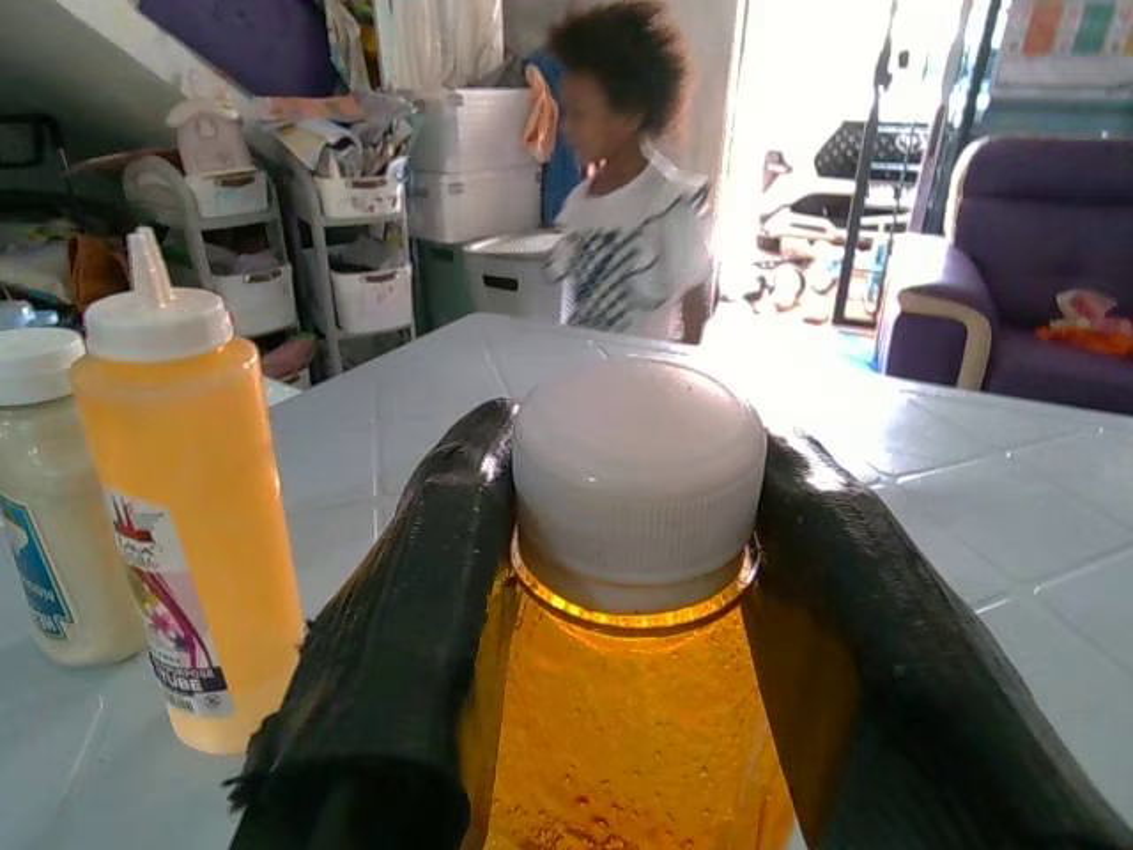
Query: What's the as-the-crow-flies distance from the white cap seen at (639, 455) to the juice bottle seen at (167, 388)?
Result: About 6.9 inches.
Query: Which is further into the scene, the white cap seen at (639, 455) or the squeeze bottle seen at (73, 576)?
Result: The squeeze bottle.
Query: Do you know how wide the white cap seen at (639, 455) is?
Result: About 1.0 inches.
